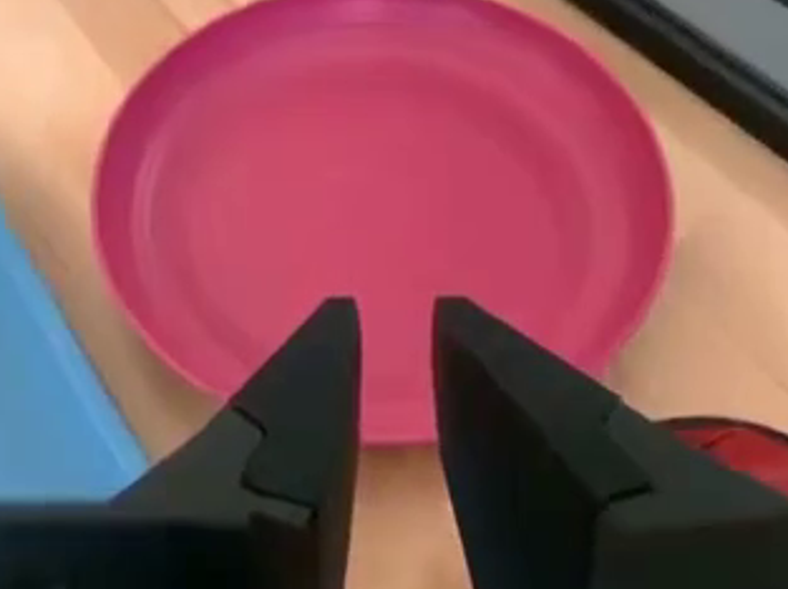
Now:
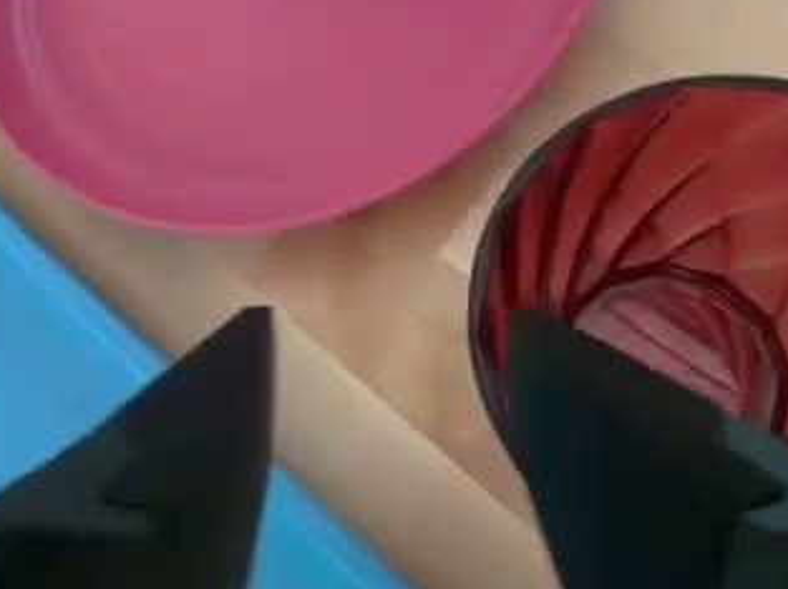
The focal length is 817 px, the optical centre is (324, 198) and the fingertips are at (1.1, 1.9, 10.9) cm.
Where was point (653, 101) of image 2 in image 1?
[690, 430]
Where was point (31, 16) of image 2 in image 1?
[150, 184]
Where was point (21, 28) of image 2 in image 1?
[139, 191]
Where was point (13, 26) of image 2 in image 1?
[134, 186]
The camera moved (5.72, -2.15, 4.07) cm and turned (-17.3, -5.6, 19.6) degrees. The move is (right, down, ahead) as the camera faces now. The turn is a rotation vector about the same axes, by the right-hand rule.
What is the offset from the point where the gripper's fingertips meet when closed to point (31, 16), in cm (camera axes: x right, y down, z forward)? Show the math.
In image 1: (150, 184)
Lens distortion: small
Corrected for the turn = (150, 184) rotated by (17.3, 5.6, -19.6) degrees = (188, -16)
Parallax in x = 188 - 31 = 157 px
Pixels from centre = 188 - 324 = -136 px
Depth = (focal length × move right - pixels from centre × move ahead) / parallax = (817 × 5.72 - (-136) × 4.07) / 157 = (4673.24 - (-553.52)) / 157 = 5226.76 / 157 = 33.3 cm
Right of the camera = (x - centre x) × depth / focal length = (31 - 324) × 33.3 / 817 = -11.9 cm
Down from the camera = (y - centre y) × depth / focal length = (16 - 198) × 33.3 / 817 = -7.4 cm
From the fingertips = (right, down, depth) - fingertips = (-11.9, -7.4, 33.3) - (1.1, 1.9, 10.9) = (-13.0, -9.3, 22.4) cm
Between the fingers? no
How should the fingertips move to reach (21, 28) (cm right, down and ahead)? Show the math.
In image 1: (139, 191)
Lens distortion: small
Corrected for the turn = (139, 191) rotated by (17.3, 5.6, -19.6) degrees = (181, -5)
Parallax in x = 181 - 21 = 160 px
Pixels from centre = 181 - 324 = -143 px
Depth = (focal length × move right - pixels from centre × move ahead) / parallax = (817 × 5.72 - (-143) × 4.07) / 160 = (4673.24 - (-582.01)) / 160 = 5255.25 / 160 = 32.8 cm
Right of the camera = (x - centre x) × depth / focal length = (21 - 324) × 32.8 / 817 = -12.2 cm
Down from the camera = (y - centre y) × depth / focal length = (28 - 198) × 32.8 / 817 = -6.8 cm
From the fingertips = (right, down, depth) - fingertips = (-12.2, -6.8, 32.8) - (1.1, 1.9, 10.9) = (-13.3, -8.7, 21.9) cm
Between the fingers? no
